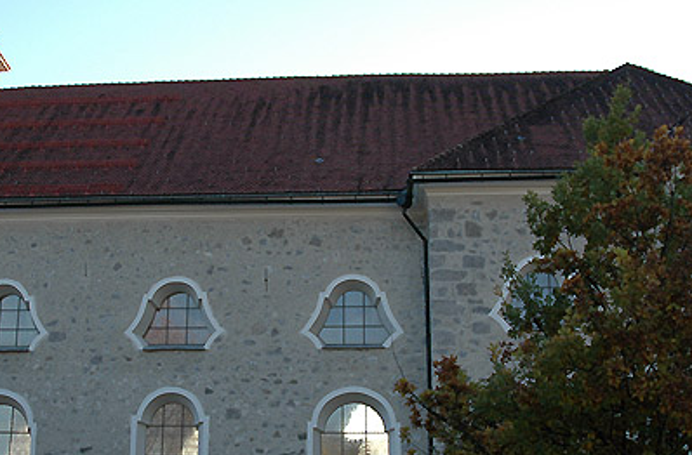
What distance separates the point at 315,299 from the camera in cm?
1935

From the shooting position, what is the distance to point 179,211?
20041mm

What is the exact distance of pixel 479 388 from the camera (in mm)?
11165

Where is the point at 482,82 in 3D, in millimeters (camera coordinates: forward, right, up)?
(24269, 2676, 2861)

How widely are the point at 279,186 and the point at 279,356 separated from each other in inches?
118

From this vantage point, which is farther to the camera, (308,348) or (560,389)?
(308,348)

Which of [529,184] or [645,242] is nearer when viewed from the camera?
[645,242]

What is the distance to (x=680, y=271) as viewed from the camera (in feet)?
34.9

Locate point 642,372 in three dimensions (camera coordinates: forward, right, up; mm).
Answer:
(10246, 2458, -1213)

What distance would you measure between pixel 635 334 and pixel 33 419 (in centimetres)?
1159

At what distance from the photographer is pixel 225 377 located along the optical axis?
18878mm

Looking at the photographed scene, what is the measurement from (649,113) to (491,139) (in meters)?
2.94

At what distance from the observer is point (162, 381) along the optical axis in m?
18.9

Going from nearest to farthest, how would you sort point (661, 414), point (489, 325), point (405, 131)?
point (661, 414), point (489, 325), point (405, 131)

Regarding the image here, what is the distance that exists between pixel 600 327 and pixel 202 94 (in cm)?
1516

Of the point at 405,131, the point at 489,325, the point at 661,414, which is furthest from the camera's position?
the point at 405,131

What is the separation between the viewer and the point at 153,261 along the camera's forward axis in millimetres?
19812

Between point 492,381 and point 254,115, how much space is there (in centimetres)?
1301

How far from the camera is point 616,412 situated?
1047cm

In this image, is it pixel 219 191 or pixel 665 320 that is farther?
pixel 219 191

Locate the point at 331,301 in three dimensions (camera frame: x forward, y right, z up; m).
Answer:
(19.48, -0.24, -1.19)

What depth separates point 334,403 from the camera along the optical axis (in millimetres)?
18743

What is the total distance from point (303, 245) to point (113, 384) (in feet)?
12.5
